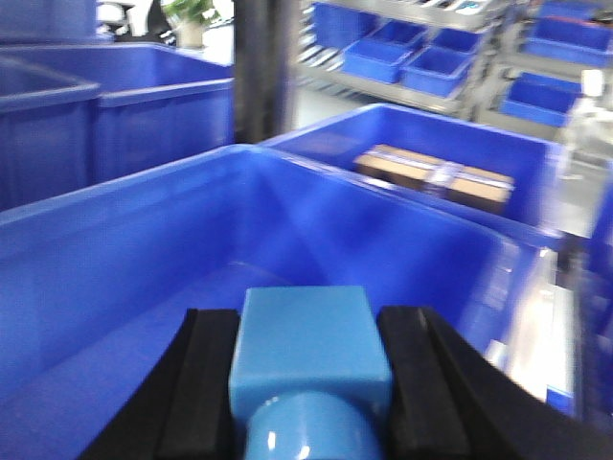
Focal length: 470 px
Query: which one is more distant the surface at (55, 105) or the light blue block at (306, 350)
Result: The surface at (55, 105)
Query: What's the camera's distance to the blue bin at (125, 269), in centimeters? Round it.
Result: 44 centimeters
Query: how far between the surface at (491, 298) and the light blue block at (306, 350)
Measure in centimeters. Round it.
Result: 31 centimeters
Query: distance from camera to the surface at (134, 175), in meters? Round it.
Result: 0.42 meters
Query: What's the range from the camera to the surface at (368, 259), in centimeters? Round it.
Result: 52 centimeters
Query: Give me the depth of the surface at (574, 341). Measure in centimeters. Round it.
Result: 63 centimeters
